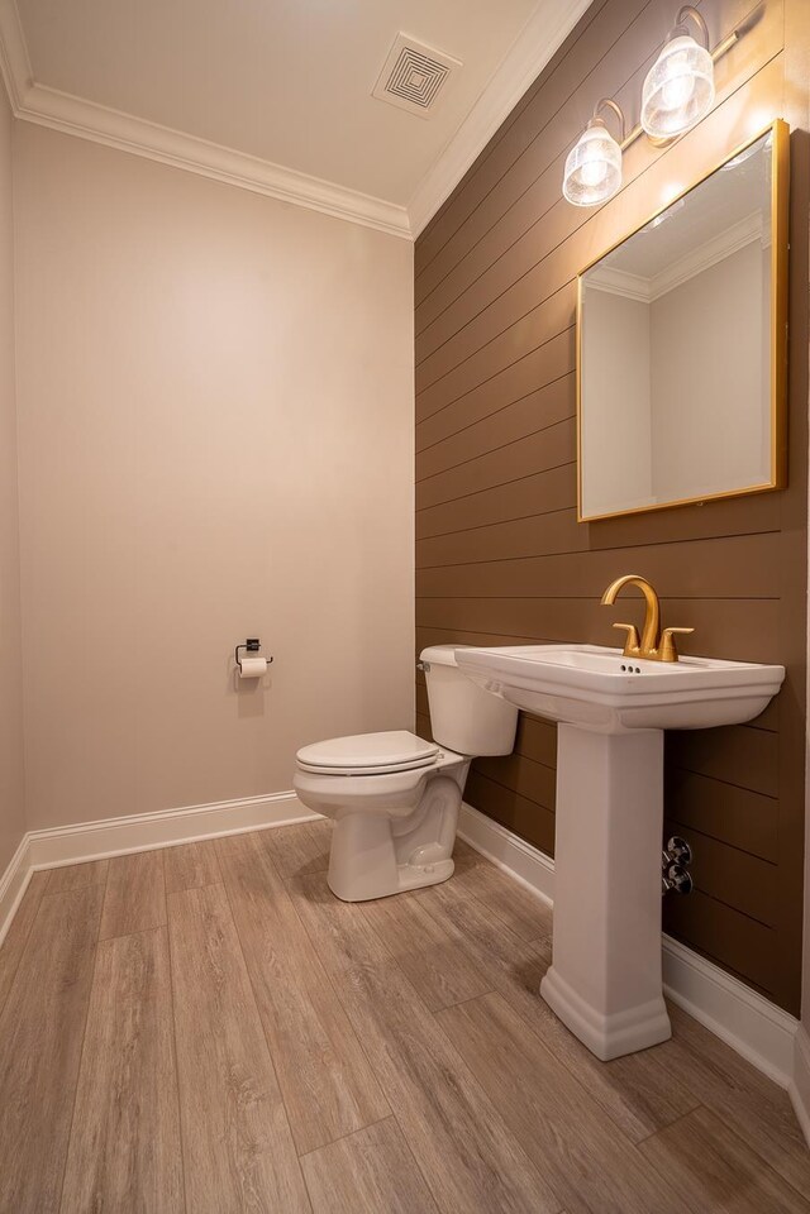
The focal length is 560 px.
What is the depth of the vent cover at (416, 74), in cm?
194.1
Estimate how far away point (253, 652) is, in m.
2.332
